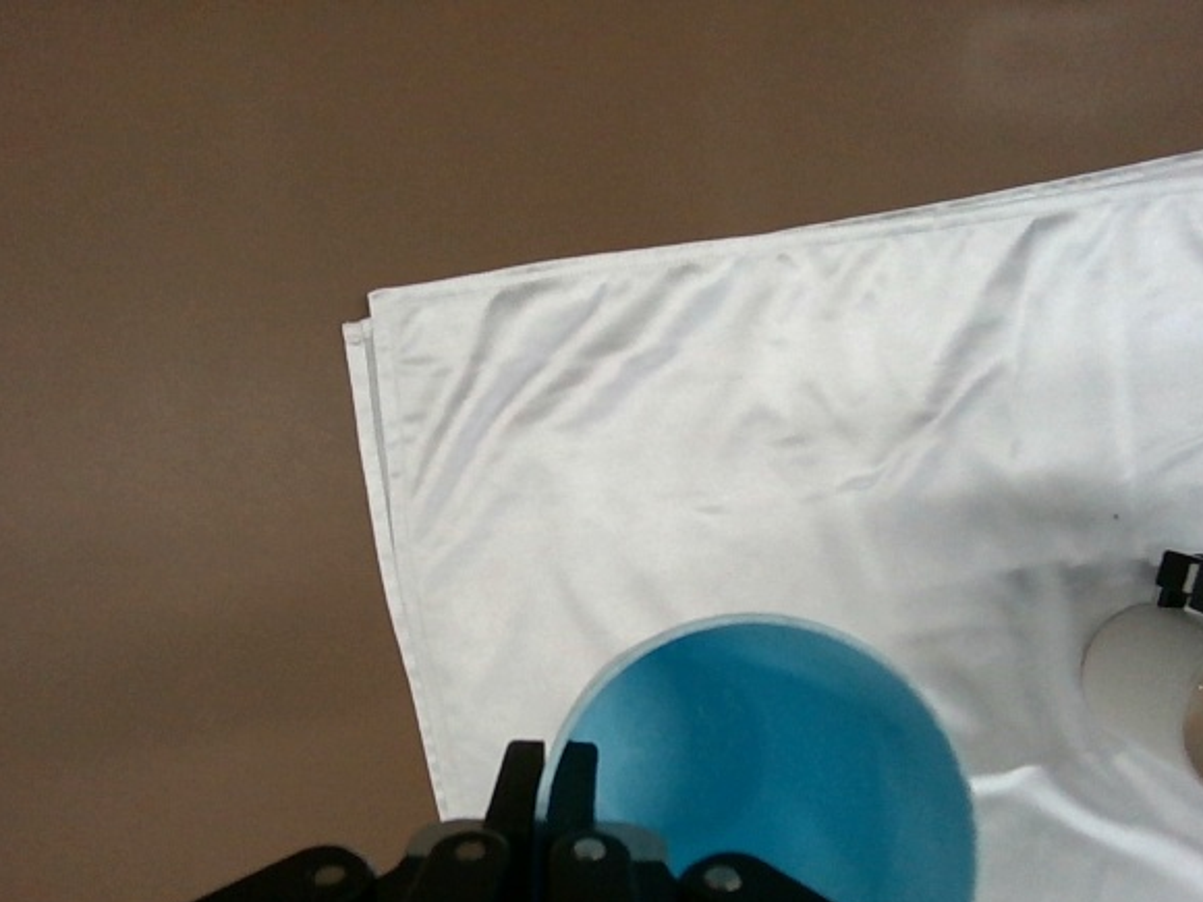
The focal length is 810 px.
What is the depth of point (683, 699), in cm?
20.6
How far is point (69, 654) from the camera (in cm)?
46.9
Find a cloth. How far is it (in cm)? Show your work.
Pixel: (932, 430)
Edges: (382, 568), (1152, 568)
Span in the image = 1152 - 382 = 770 px
True span ≈ 47.2 cm
Depth = focal length × true span / span in the image = 810 × 47.2 / 770 = 49.7 cm
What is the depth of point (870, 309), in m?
0.472
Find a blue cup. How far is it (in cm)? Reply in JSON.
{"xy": [756, 735], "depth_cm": 20.4}
